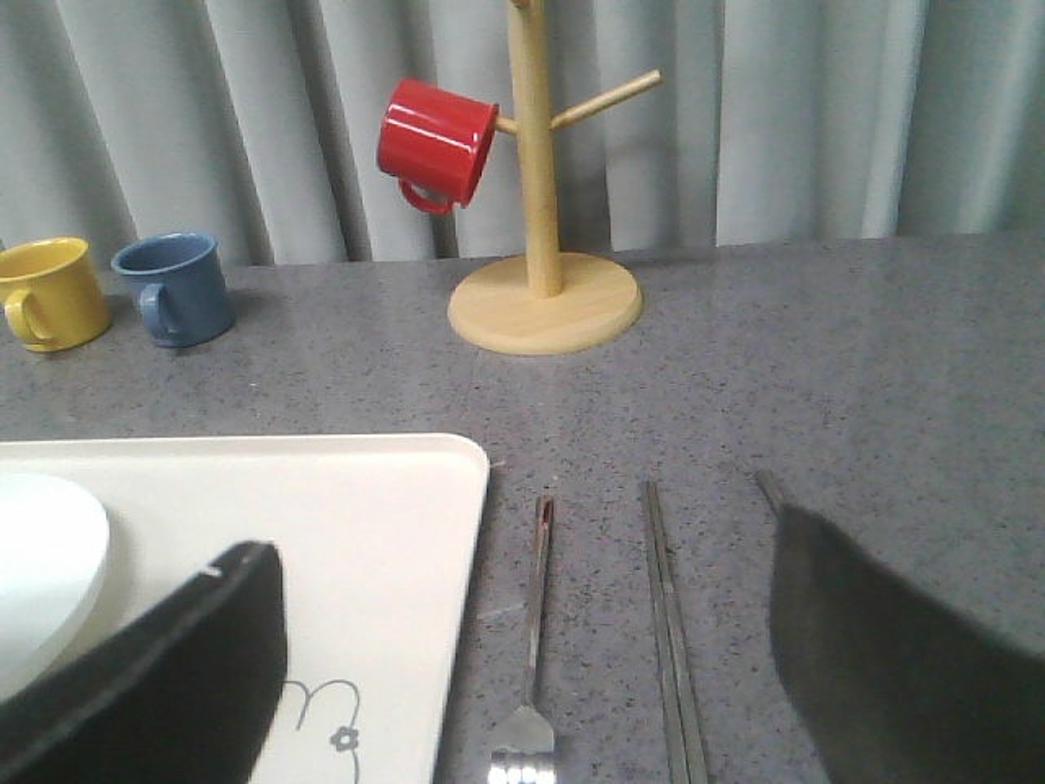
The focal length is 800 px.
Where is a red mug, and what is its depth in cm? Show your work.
Location: (436, 131)
Edges: (380, 133), (481, 164)
Size in pixels = sqrt((481 - 380)**2 + (164 - 133)**2) = 106 px
True size ~ 7.1 cm
Depth = focal length * true size / size in pixels = 800 * 7.1 / 106 = 53.6 cm
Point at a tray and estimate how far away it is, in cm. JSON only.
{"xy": [371, 518], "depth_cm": 43.2}
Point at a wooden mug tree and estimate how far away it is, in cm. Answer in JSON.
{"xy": [549, 301], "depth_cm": 60.1}
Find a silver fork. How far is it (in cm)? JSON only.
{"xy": [524, 739], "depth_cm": 32.1}
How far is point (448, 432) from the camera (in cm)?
49.4
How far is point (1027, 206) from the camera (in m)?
0.67
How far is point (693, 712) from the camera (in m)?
0.32
